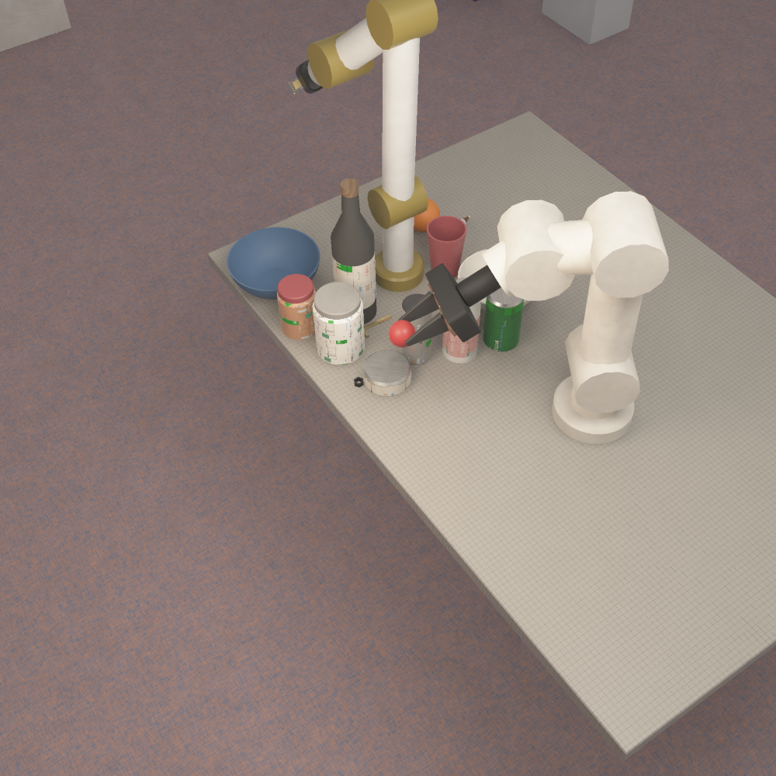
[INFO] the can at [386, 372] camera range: 178 cm
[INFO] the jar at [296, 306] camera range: 181 cm
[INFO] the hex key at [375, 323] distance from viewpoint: 190 cm
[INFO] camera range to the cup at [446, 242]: 189 cm
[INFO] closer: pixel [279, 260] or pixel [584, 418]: pixel [584, 418]
